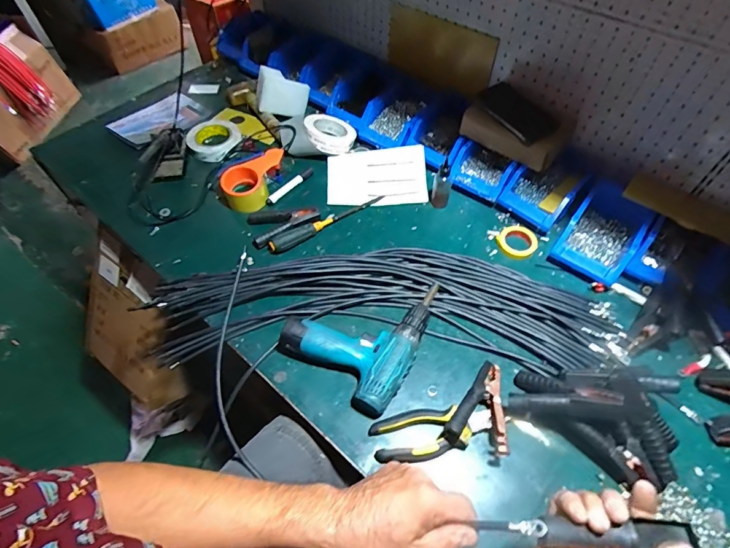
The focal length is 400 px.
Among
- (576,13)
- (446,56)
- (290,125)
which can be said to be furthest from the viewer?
(446,56)

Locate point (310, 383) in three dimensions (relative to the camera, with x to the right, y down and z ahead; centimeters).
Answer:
(-8.4, 16.9, 61.2)

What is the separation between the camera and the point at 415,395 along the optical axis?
606 millimetres

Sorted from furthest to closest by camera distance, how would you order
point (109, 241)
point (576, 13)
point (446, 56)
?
point (446, 56)
point (109, 241)
point (576, 13)

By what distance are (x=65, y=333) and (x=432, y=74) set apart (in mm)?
1490

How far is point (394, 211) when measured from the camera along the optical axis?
32.05 inches

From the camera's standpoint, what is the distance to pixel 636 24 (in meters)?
0.62

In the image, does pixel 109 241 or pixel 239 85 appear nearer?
pixel 109 241

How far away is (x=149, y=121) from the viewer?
3.226ft

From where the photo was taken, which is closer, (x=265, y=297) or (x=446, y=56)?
(x=265, y=297)

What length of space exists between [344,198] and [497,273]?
0.35 metres

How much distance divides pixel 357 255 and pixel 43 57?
4.798ft

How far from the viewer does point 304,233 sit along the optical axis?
759 millimetres

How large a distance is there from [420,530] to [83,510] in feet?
0.89

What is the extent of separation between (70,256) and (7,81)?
2.308 ft

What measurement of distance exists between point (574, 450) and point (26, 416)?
1.74 m

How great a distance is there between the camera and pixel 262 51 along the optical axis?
41.43 inches

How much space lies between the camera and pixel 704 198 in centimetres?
71.0

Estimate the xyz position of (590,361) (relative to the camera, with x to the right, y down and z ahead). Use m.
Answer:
(0.353, 0.137, 0.621)

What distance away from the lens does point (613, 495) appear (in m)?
0.35

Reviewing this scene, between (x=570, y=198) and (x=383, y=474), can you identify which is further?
(x=570, y=198)

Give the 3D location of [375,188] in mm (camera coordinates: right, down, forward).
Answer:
(23, -186, 863)

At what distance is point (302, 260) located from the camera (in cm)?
71.7
